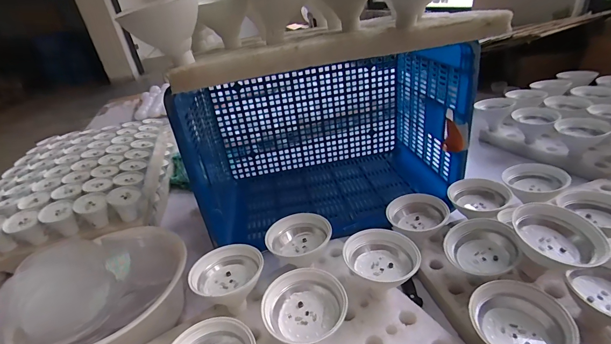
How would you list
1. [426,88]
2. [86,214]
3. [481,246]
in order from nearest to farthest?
[481,246] < [86,214] < [426,88]

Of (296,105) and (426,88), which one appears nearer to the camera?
(426,88)

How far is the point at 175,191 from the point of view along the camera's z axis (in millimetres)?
1044

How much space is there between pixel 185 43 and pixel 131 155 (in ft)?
1.665

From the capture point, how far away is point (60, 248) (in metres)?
0.564

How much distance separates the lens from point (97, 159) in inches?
33.58

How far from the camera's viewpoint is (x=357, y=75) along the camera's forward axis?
92.6 cm

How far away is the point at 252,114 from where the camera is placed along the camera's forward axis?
36.79 inches

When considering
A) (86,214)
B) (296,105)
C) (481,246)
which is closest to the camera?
(481,246)

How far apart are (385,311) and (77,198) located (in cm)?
66.5

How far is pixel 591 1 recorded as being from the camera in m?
1.355

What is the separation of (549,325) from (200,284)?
1.600 feet

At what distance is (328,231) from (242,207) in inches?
15.10

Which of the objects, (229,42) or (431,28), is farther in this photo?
(229,42)

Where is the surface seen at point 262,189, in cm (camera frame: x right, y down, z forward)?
(-12.9, 5.3, 96.2)

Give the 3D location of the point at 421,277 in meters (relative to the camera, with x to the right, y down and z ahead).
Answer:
(0.220, 0.201, 0.604)

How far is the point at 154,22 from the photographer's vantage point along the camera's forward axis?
1.447 feet

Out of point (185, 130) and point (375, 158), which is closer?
point (185, 130)

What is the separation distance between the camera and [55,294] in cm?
46.8

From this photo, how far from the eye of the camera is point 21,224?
0.641m

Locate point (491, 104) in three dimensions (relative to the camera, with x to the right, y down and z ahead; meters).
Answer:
(0.592, -0.214, 1.011)

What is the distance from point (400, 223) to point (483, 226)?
15.2 centimetres

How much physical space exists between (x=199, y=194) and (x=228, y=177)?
0.330 meters
